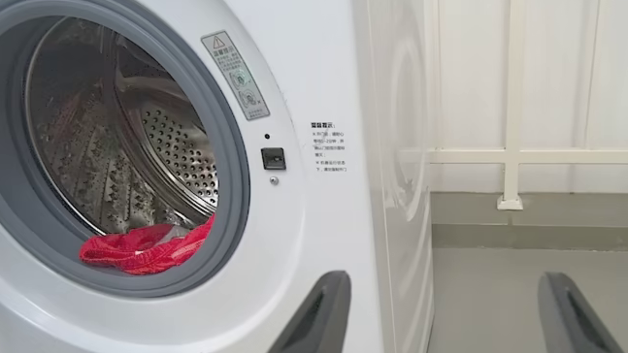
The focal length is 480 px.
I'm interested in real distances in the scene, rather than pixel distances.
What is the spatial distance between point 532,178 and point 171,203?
1.07m

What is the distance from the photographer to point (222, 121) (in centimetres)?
51.2

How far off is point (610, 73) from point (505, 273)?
682 mm

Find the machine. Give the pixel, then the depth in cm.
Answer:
(197, 344), 61.2 cm

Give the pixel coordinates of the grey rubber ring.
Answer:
(144,249)

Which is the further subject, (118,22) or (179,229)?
(179,229)

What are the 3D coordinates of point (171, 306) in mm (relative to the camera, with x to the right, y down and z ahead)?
(-172, 161, 617)

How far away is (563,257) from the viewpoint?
3.837 ft

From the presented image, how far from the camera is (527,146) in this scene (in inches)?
55.73

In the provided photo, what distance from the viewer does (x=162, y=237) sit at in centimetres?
74.8

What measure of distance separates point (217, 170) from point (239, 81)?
0.09 m

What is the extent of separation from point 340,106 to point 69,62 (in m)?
0.62

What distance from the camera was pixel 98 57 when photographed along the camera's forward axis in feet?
3.10

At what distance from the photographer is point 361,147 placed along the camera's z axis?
45.6cm

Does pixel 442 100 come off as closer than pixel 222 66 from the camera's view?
No

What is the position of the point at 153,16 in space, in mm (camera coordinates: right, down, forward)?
(-143, -145, 508)

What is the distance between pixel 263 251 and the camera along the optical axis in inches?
21.54

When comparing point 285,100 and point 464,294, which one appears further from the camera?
point 464,294

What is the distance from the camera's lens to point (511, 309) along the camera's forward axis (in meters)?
0.98
